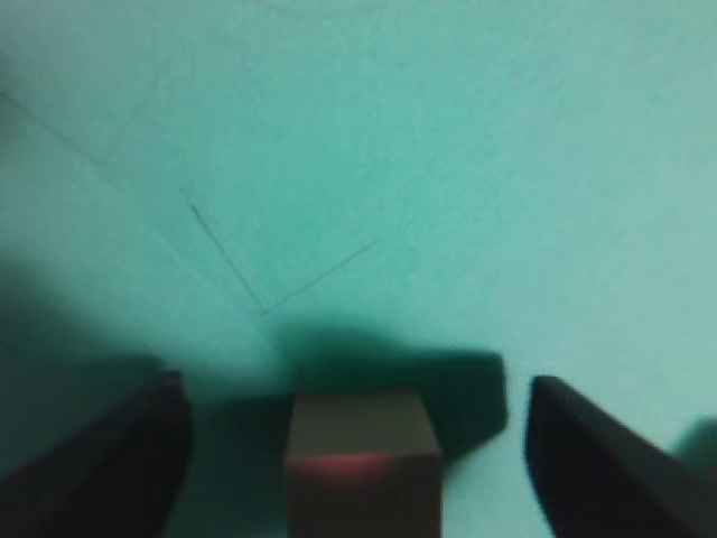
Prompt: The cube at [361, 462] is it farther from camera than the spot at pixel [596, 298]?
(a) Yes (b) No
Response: b

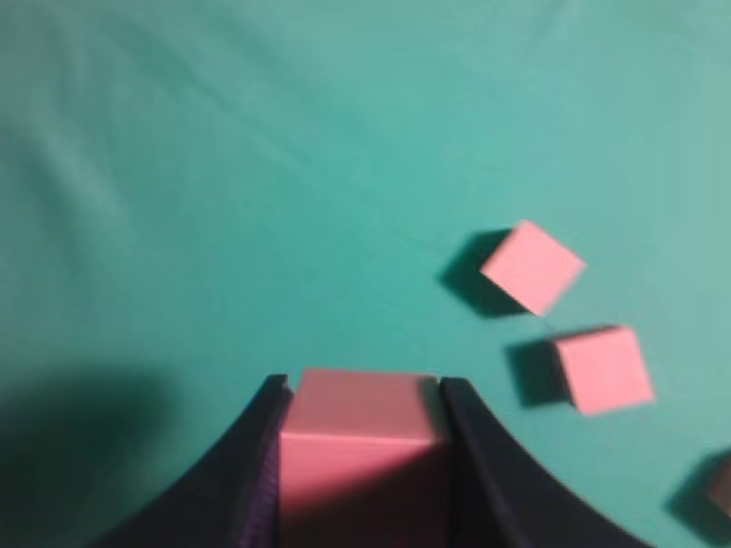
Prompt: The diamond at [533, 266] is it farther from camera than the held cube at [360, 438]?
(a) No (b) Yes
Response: b

